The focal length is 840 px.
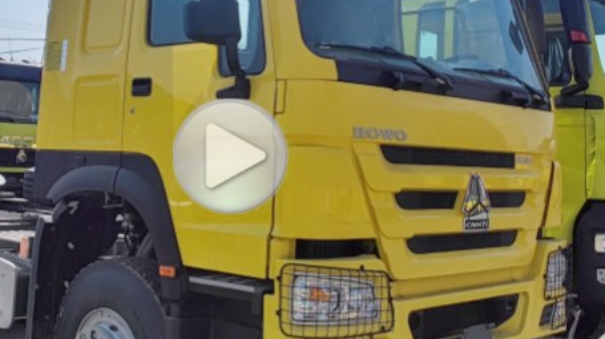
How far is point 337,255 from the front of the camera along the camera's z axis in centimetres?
348

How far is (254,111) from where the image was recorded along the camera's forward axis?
348 cm

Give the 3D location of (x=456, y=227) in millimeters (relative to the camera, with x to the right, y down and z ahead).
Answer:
(698, 265, 3902)

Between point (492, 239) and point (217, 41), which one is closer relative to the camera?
point (217, 41)

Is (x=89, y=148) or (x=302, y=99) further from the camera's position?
(x=89, y=148)

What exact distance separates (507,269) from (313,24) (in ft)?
5.42

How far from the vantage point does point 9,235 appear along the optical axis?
5.20 metres

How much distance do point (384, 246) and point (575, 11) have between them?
2.94 meters

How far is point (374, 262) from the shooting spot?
346 cm

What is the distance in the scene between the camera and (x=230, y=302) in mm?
3647

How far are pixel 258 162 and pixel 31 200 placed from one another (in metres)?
2.77

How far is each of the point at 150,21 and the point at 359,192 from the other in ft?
4.72

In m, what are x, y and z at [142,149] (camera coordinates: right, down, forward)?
(-0.77, -0.10, 3.99)

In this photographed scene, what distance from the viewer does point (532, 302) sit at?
436 centimetres

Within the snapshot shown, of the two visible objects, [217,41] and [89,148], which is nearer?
[217,41]

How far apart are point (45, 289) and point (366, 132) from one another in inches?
79.5

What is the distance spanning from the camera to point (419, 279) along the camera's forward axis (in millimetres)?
3752

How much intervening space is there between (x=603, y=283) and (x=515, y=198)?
5.77 feet

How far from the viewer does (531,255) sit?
443 cm

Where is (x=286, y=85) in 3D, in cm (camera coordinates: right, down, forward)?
(-6, -34, 339)

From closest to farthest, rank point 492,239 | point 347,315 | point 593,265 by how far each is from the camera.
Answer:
point 347,315, point 492,239, point 593,265

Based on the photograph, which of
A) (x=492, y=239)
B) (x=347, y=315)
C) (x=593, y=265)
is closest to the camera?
(x=347, y=315)

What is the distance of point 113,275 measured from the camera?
396 centimetres
